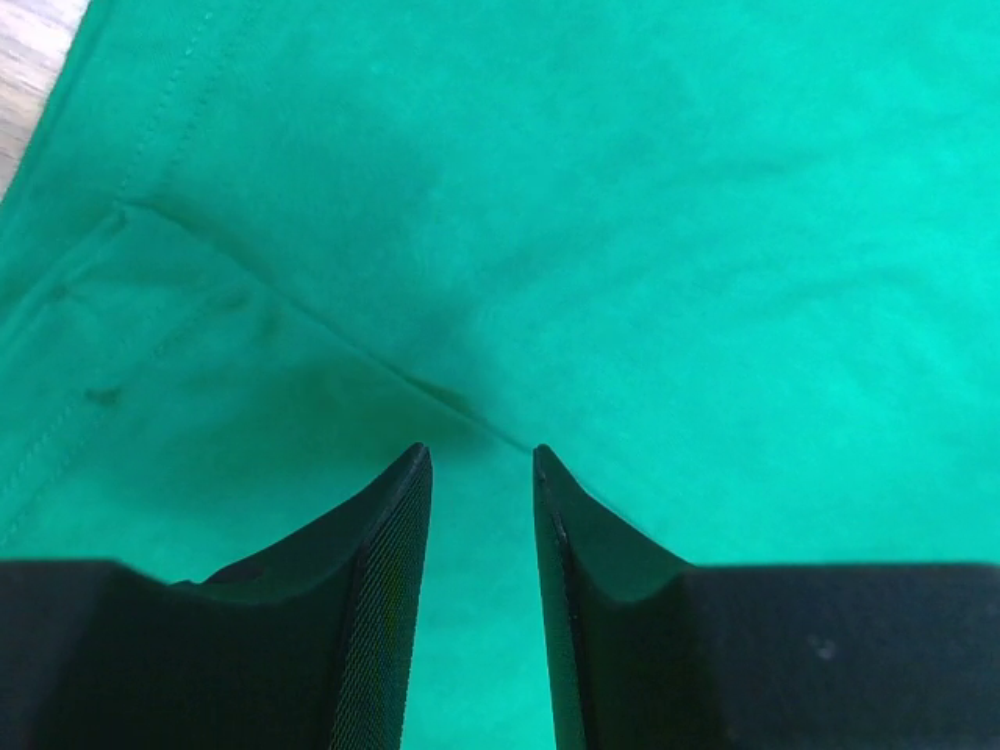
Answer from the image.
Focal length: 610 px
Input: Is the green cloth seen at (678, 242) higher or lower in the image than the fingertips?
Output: higher
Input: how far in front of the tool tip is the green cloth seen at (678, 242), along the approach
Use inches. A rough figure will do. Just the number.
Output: 2
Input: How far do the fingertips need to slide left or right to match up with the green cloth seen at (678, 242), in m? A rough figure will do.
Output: 0.05 right
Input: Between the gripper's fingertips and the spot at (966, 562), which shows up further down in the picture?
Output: the spot at (966, 562)
